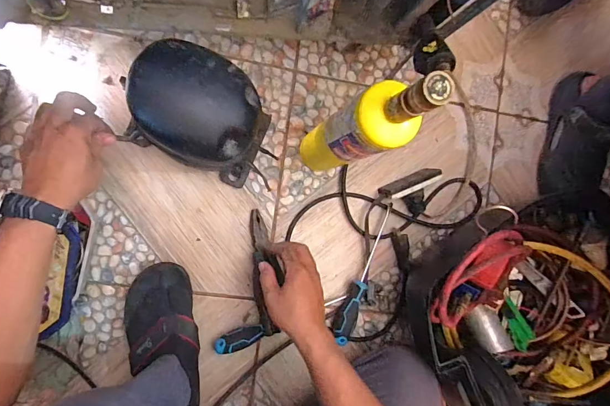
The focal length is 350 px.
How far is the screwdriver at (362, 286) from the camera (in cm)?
61.7
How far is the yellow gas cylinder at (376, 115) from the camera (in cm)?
46.2
